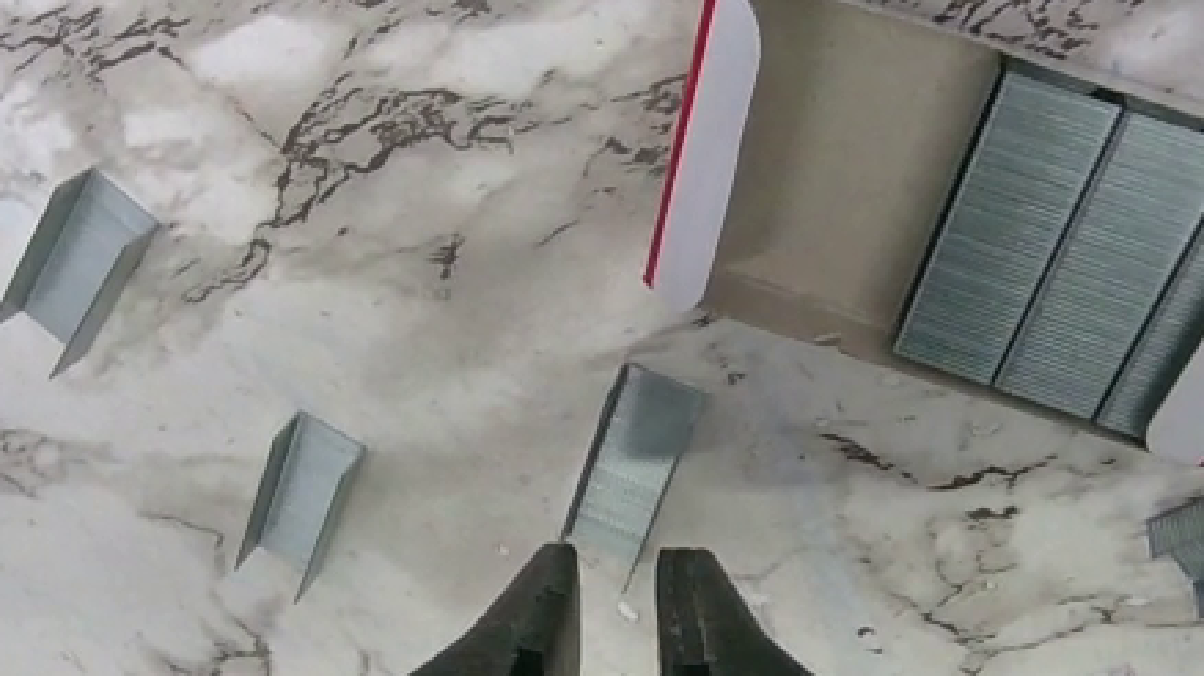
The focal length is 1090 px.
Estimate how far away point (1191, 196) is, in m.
0.113
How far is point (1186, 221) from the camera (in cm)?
11.5
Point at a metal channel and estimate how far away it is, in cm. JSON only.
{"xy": [1045, 133], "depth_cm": 11.4}
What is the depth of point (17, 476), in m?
0.207
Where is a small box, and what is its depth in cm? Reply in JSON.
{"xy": [834, 119], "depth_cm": 12.7}
